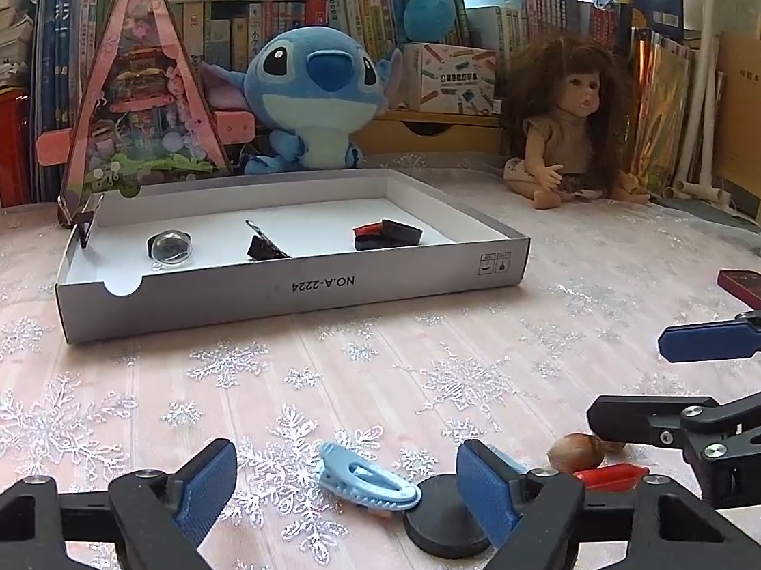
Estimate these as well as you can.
1. Can u tell how long the blue hair clip @ (360, 481) is
(in mm)
36
2. Give the depth of the blue hair clip @ (360, 481) relative to the camera. (in mm)
171
3. So how far away from us is the white box @ (109, 291) in this picture? (in mm)
243
4. Taking depth into account, what's the distance between the white box @ (109, 291) and the blue hair clip @ (360, 481)? (in mm)
163
